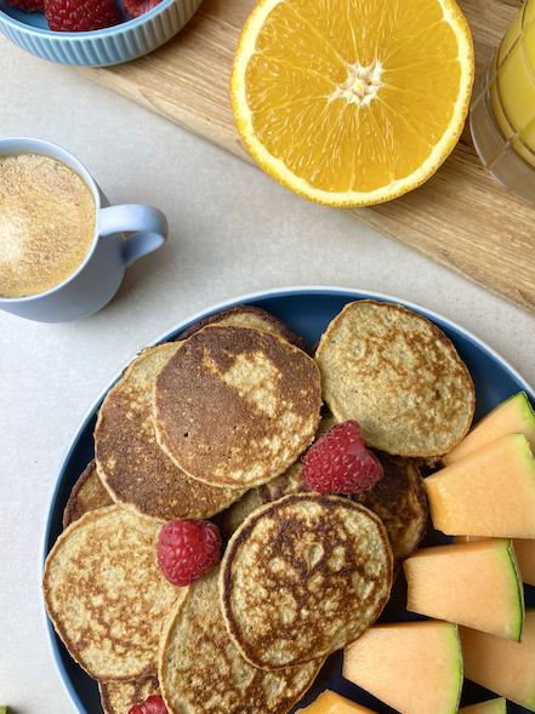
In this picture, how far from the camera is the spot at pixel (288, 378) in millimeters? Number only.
314
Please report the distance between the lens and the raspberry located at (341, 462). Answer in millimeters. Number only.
288
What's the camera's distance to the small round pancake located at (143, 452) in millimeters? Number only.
316
